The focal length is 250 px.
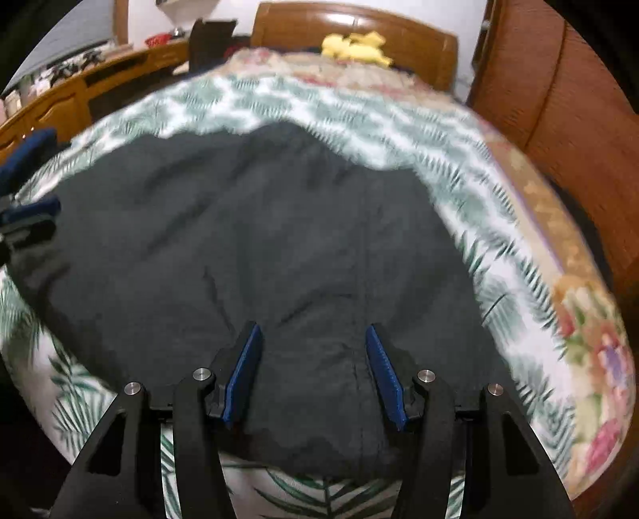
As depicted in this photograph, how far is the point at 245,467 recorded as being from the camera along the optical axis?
0.088 meters

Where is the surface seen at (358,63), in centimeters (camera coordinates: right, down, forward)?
(26.8, -118.8, 107.5)

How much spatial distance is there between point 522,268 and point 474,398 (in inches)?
10.36

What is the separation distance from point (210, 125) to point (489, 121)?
4.283 feet

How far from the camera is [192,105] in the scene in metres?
0.473

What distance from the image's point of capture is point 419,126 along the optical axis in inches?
19.36

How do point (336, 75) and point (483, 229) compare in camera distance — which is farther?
point (336, 75)

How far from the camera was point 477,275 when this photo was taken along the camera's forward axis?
209 millimetres

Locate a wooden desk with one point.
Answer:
[80,92]

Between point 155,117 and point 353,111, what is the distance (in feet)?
1.553

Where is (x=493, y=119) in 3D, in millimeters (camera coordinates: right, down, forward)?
(920, -735, 829)

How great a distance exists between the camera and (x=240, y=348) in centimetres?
9.3

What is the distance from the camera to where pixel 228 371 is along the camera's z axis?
0.078 m

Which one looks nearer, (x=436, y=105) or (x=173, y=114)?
(x=173, y=114)

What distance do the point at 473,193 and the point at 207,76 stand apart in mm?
1162

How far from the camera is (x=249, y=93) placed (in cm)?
54.6

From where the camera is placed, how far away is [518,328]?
167 mm

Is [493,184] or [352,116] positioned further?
[352,116]
